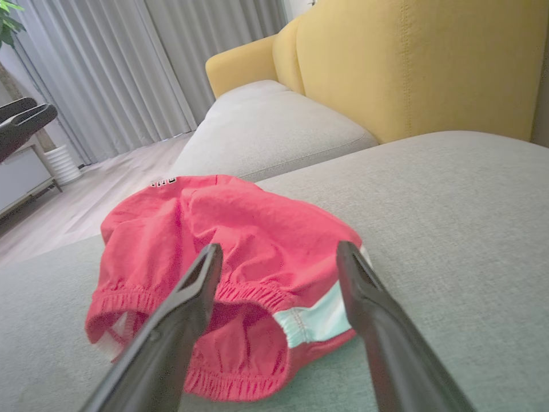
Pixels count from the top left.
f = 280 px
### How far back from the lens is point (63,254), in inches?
16.2 inches.

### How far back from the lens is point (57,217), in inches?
80.1 inches.

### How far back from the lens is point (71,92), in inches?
131.5 inches.

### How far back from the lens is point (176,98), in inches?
134.9 inches.

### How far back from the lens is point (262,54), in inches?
101.7 inches.

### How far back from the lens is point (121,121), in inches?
138.1 inches.

